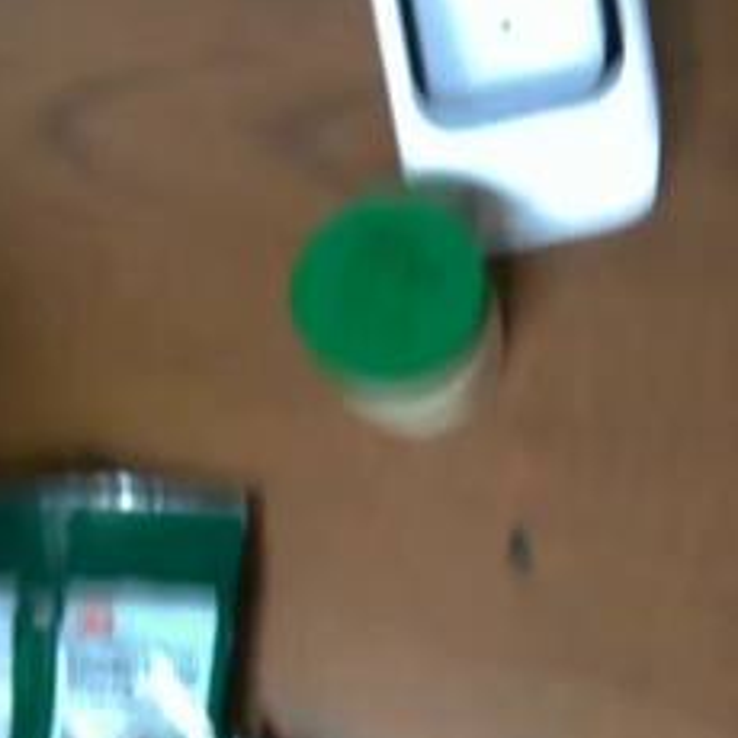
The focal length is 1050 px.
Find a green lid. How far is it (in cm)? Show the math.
Pixel: (389, 274)
Edge pixels: (293, 285), (489, 285)
Apparent size = 489 − 293 = 196 px
Real size ≈ 6.4 cm
Distance = focal length × real size / apparent size = 1050 × 6.4 / 196 = 34.3 cm
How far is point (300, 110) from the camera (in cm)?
44.1
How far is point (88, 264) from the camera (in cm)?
45.8
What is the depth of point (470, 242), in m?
0.331
